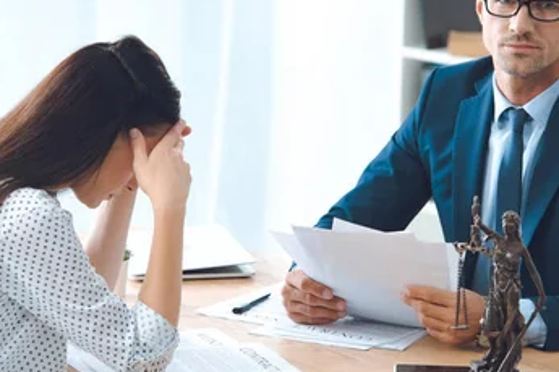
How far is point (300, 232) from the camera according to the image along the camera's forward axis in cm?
367

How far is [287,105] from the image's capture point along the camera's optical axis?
7.54 m

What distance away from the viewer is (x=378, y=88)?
7.36 m

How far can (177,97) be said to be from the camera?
364 centimetres

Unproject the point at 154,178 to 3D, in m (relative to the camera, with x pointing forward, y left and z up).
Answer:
(3.53, 0.17, 0.01)

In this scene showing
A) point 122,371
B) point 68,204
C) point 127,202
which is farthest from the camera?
point 68,204

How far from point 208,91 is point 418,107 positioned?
2836 mm

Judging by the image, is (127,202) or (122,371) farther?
(127,202)

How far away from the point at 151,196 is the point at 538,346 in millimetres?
588

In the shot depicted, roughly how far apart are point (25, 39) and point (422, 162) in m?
2.10

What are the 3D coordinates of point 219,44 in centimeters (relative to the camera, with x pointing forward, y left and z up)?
(720, 16, 39)

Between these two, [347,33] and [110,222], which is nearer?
[110,222]

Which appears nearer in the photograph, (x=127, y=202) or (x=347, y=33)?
(x=127, y=202)

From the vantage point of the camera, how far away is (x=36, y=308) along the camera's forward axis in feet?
10.9

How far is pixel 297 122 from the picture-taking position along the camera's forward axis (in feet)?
24.8

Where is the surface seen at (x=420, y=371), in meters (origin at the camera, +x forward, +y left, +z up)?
(3.47, -0.19, -0.24)

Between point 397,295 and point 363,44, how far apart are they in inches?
146

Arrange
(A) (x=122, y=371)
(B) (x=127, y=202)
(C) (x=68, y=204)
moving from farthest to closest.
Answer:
(C) (x=68, y=204)
(B) (x=127, y=202)
(A) (x=122, y=371)

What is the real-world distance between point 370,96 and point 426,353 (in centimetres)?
378

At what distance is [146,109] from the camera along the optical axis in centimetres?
355

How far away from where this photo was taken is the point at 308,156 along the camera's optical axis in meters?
7.56

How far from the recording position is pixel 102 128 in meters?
3.49

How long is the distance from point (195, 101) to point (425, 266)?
3.60 m
